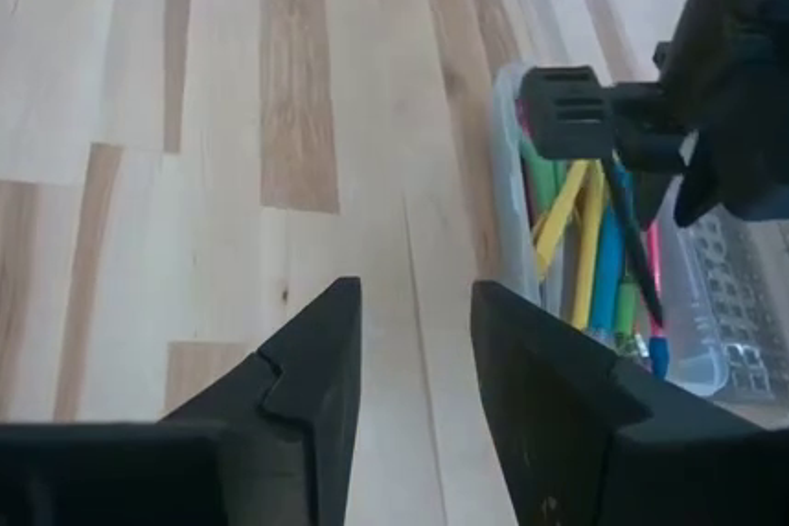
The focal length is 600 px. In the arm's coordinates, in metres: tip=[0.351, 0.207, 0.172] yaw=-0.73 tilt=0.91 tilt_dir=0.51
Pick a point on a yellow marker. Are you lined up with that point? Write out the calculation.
Yellow marker: pixel (594, 192)
Spot straight below the gripper: (220, 426)
Error right in the image ≈ 0.228 m
Error up in the image ≈ 0.157 m
Image right, in the arm's axes = (cos(yaw), sin(yaw)) = (cos(-0.73), sin(-0.73)) = (0.745, -0.667)
Image up, in the arm's axes = (-sin(yaw), cos(yaw)) = (0.667, 0.745)
Move = error right × image right + error up × image up = 0.228 × (0.745, -0.667) + 0.157 × (0.667, 0.745) = (0.275, -0.035) m
Goal = tip + move = (0.351, 0.207) + (0.275, -0.035) = (0.626, 0.172) m
Distance to move = √(0.275² + (-0.035)²) = 0.277 m
Lined up (within 0.02 m)? 0.277 ≥ 0.02, so no
